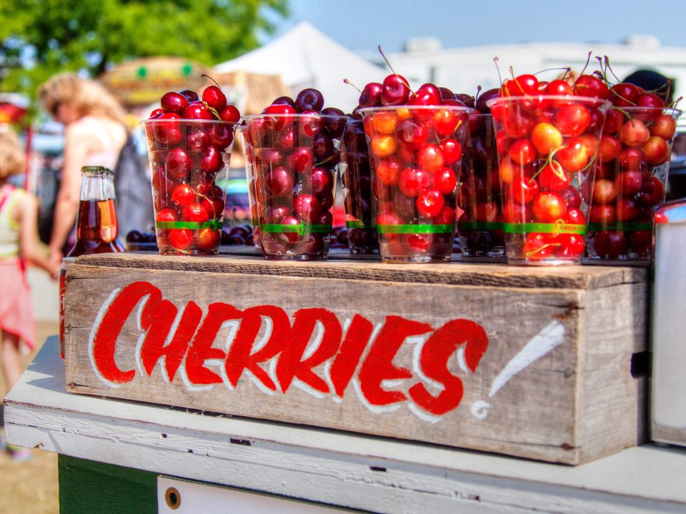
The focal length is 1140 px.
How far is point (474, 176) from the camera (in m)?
1.085
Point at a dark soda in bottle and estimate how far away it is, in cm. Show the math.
Location: (91, 228)
Endpoints: (61, 356), (106, 169)
Span in the image = √((106 - 61)² + (356 - 169)²) = 192 px
Real span ≈ 21.6 cm
Distance from the camera = focal length × real span / span in the image = 1140 × 21.6 / 192 = 128.2 cm
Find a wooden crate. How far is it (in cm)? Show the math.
Location: (370, 348)
Endpoints: (66, 323), (644, 378)
Span in the image = √((644 - 66)² + (378 - 323)²) = 581 px
Real span ≈ 50.0 cm
Distance from the camera = focal length × real span / span in the image = 1140 × 50.0 / 581 = 98.1 cm
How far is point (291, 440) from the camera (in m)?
0.996
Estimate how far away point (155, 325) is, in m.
1.093
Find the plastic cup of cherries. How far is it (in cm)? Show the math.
Location: (547, 166)
Endpoints: (542, 263), (549, 82)
Span in the image = √((549 - 542)² + (263 - 82)²) = 181 px
Real span ≈ 15.5 cm
Distance from the camera = focal length × real span / span in the image = 1140 × 15.5 / 181 = 97.6 cm
